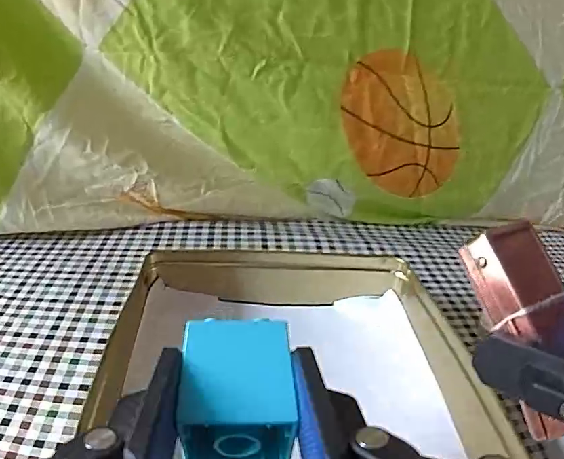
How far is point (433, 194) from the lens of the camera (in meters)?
0.462

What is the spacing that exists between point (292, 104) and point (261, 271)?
174 millimetres

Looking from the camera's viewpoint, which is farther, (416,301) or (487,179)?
(487,179)

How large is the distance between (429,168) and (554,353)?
373mm

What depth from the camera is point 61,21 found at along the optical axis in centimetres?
31.8

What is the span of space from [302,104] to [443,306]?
229 millimetres

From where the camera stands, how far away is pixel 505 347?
0.108 m

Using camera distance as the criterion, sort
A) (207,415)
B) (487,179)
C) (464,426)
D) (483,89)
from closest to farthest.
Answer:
(207,415) < (464,426) < (483,89) < (487,179)

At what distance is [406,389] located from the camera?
24.1cm

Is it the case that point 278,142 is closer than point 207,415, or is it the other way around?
point 207,415

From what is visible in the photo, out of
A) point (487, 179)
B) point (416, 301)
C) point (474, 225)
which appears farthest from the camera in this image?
point (474, 225)

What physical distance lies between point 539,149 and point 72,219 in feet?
1.897

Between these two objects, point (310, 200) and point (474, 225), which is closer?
point (310, 200)

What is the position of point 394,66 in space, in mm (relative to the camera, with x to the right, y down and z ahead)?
(118, -167, 391)

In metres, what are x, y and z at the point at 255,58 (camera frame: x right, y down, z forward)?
(-0.021, -0.160, 0.364)

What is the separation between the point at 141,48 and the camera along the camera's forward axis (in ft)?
1.124

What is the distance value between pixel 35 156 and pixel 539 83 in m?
0.594

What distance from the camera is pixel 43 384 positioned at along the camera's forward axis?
0.215 meters

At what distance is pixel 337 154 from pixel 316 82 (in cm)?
7.8

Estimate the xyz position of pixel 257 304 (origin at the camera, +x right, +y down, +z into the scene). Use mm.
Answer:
(-18, 58, 318)

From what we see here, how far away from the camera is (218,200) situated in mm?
445

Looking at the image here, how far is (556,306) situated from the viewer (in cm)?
12.1

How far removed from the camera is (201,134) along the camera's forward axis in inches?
15.72
